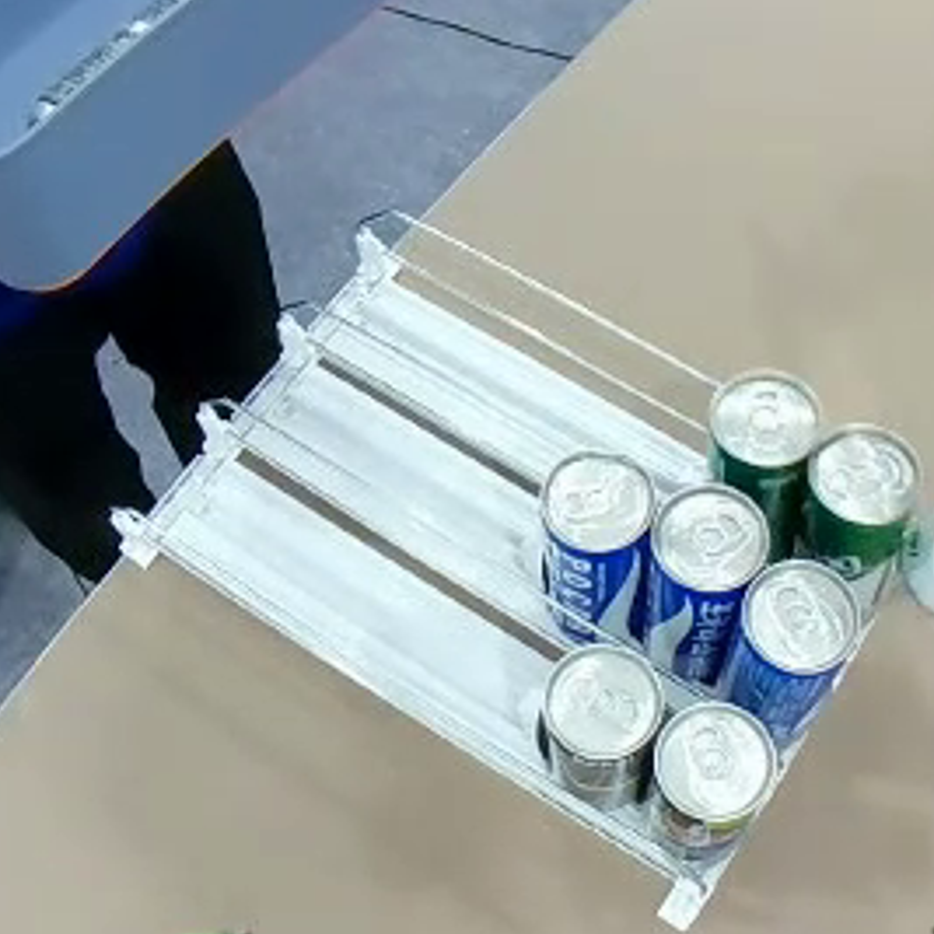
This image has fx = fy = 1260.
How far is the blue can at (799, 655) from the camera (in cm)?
53.2
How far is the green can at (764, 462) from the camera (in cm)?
56.8
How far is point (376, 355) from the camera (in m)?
0.740
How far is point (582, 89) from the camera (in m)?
0.833
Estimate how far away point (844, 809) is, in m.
0.646
